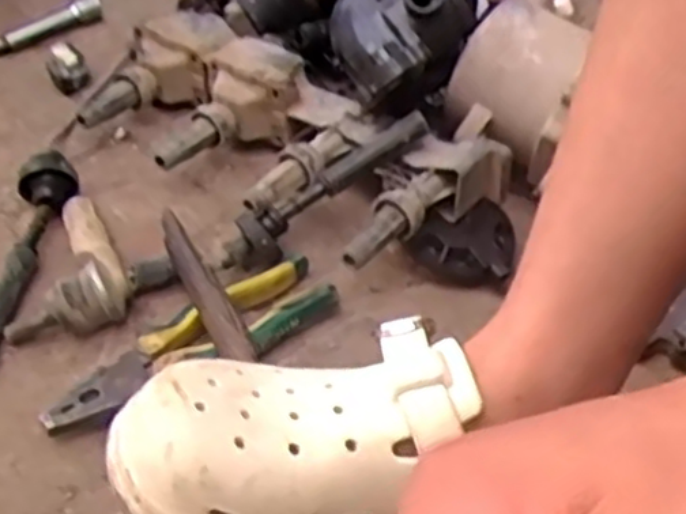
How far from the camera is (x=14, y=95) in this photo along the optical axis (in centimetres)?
71.4

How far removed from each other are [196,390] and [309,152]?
25.6 centimetres

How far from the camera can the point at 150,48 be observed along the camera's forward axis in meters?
0.689

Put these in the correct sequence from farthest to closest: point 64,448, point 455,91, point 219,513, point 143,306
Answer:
point 455,91 → point 143,306 → point 64,448 → point 219,513

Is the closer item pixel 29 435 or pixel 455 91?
pixel 29 435

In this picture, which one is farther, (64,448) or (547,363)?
(64,448)

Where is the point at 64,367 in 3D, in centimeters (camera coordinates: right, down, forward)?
(-16.8, 6.7, 54.2)

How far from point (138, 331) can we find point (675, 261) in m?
0.320

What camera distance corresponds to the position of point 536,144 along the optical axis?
2.054 feet

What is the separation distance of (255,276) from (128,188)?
0.450ft

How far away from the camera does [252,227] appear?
1.958 feet

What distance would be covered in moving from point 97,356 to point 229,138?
194mm

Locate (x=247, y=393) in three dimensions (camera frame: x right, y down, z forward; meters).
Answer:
(-0.043, 0.061, 0.405)

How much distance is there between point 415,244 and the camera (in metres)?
0.602

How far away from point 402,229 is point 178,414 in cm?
23.7

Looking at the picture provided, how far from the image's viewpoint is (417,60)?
1.978 feet

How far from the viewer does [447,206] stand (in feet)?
1.996

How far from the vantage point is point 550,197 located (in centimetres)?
39.5

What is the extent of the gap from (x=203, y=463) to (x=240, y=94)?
34.8cm

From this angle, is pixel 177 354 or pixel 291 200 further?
pixel 291 200

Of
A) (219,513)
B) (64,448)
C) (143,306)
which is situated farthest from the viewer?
(143,306)

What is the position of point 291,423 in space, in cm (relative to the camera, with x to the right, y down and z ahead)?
(-2.2, 7.3, 39.7)

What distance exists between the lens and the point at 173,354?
1.744ft
